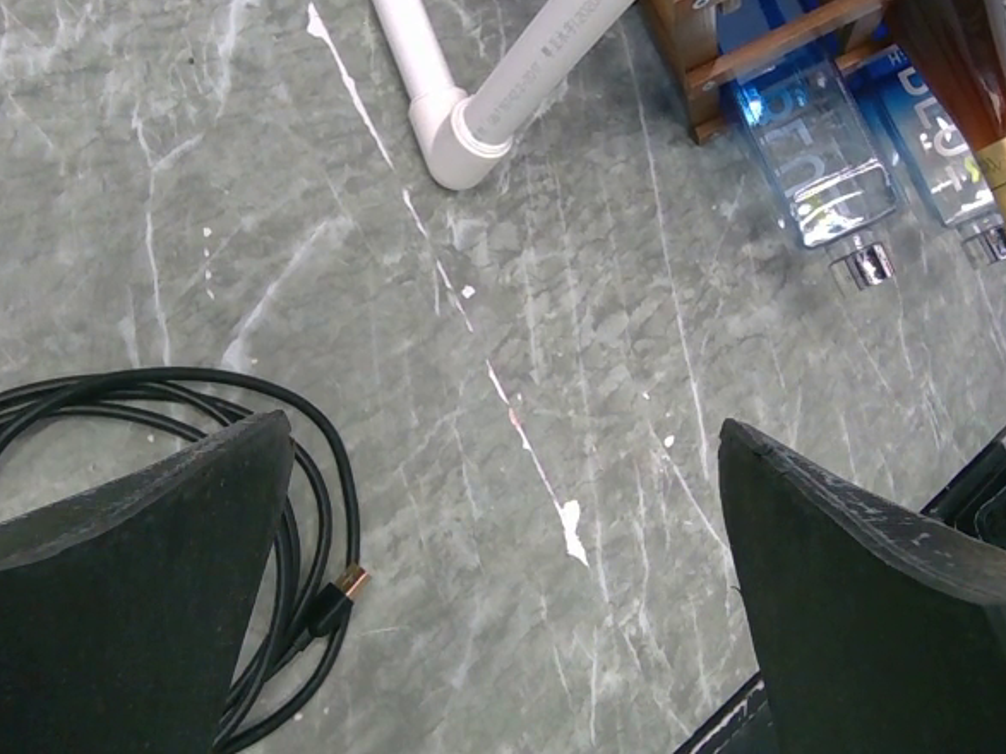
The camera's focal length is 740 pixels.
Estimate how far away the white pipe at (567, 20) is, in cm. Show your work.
Actual span ≈ 2.4 cm
Endpoints: (547, 2), (593, 43)
Span in pixels = √((593 − 547)² + (43 − 2)²) = 62 px
Distance = focal length × actual span / span in pixels = 740 × 2.4 / 62 = 28.6 cm
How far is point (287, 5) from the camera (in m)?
0.385
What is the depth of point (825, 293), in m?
0.529
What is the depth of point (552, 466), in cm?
38.1
